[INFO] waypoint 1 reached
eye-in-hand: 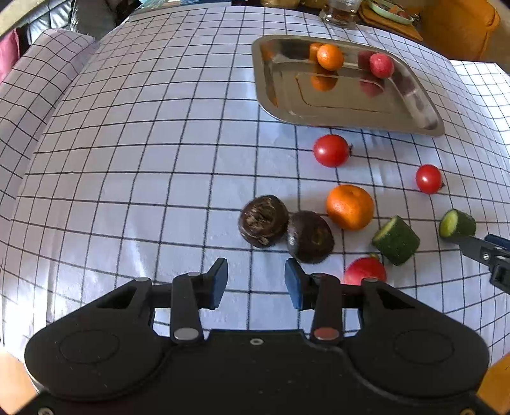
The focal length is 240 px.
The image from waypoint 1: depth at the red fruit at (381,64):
273 mm
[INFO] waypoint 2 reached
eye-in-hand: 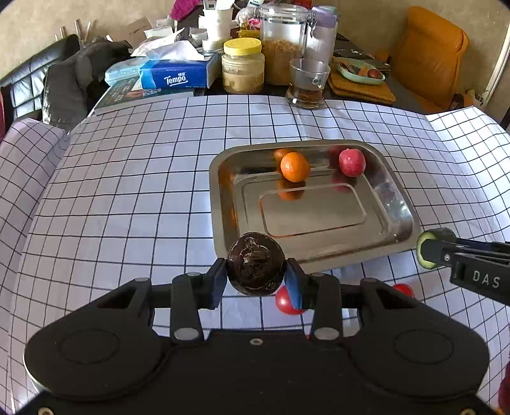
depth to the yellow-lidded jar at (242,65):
401 mm
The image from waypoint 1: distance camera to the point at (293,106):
264 mm
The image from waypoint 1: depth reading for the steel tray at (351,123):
219 mm
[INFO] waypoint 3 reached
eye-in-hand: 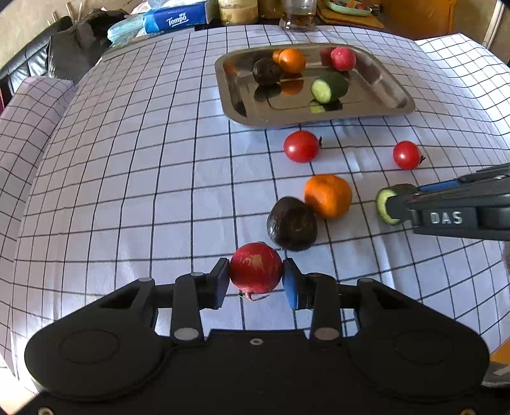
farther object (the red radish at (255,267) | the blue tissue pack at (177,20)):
The blue tissue pack
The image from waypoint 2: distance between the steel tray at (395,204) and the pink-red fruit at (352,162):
86 mm
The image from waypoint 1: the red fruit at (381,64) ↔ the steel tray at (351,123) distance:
166 mm
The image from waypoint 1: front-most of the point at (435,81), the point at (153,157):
The point at (153,157)
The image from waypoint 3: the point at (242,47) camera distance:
374 mm
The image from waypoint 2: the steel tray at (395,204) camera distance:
290 mm
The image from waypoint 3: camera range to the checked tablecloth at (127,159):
260 mm
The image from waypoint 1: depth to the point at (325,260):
200 mm
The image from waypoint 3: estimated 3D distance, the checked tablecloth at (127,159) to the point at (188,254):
153 mm
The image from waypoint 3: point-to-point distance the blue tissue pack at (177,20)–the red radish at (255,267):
564 mm
